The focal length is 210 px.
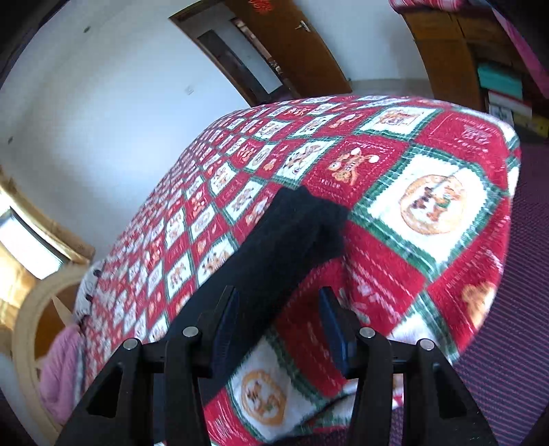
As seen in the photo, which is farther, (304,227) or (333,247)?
(304,227)

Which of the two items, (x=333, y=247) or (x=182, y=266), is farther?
(x=182, y=266)

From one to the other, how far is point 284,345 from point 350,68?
98.07 inches

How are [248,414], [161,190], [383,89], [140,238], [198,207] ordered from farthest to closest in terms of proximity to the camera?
[383,89], [161,190], [140,238], [198,207], [248,414]

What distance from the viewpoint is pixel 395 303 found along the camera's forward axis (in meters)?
0.097

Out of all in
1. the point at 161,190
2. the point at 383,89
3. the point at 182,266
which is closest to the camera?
the point at 182,266

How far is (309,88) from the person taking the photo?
2.257 metres

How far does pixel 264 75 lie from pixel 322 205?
4326 mm

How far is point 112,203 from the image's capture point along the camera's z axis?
6.228 feet

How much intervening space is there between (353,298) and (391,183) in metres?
0.088

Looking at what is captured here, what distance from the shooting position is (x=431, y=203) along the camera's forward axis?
0.351ft

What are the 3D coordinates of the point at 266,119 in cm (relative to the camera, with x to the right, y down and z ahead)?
(-3.1, -38.2, 61.7)

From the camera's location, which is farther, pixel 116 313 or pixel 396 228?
pixel 116 313

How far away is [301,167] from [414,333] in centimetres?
21.7

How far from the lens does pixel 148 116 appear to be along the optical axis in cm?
170.4

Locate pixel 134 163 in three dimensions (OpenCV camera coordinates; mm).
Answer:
(-1576, -815, 1855)

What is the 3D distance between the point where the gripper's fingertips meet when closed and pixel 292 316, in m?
0.024

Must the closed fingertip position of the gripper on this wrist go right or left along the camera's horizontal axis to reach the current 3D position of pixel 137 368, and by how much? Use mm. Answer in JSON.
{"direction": "left", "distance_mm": 50}

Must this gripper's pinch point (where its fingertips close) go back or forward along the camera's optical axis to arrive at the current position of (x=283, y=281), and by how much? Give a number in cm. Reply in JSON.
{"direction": "forward", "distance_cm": 2.8}

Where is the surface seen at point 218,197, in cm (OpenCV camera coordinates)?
(-13.5, -9.2, 47.4)

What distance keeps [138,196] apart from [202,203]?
209.5cm

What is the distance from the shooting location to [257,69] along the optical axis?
3092mm

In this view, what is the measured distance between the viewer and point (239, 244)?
271 millimetres

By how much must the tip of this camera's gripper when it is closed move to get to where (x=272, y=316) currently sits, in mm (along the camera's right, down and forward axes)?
(-4, 23, 21)

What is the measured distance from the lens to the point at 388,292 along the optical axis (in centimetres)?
10.3

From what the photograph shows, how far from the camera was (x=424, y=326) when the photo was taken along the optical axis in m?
0.080

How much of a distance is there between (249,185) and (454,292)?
0.351 metres
